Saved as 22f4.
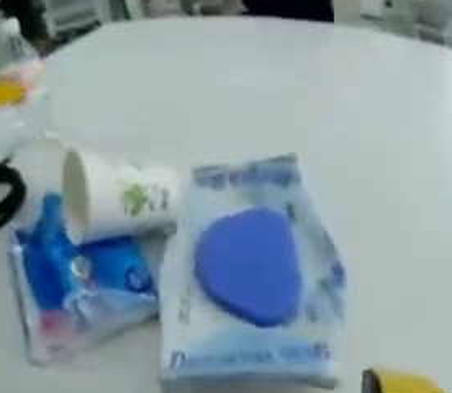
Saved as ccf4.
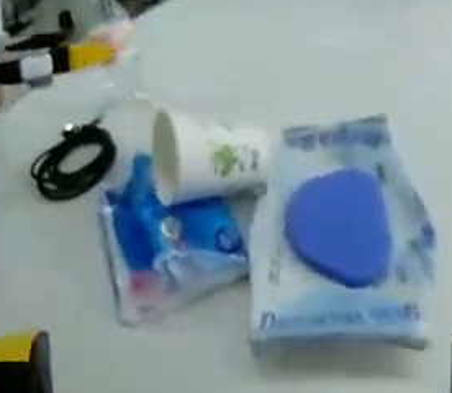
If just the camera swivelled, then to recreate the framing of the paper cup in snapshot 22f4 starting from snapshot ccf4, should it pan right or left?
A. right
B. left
A
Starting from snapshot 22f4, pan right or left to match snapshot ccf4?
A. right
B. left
B
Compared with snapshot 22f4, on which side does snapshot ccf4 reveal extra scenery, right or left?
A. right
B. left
B
